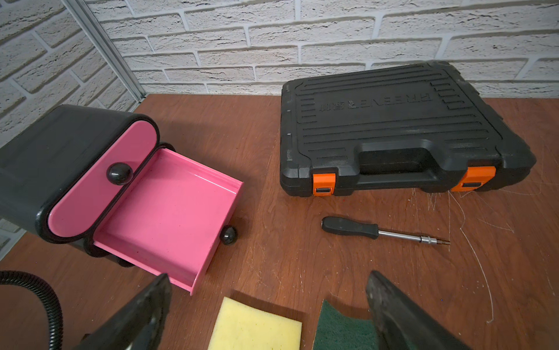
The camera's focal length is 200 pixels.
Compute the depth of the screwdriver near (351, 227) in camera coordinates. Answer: ~31.7 centimeters.
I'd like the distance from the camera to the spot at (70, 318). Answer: ~32.3 centimeters.
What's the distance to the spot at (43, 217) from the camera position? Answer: ~22.1 centimeters.
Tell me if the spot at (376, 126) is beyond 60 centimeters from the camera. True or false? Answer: False.
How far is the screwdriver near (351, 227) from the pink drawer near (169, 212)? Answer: ~30.2 centimeters.
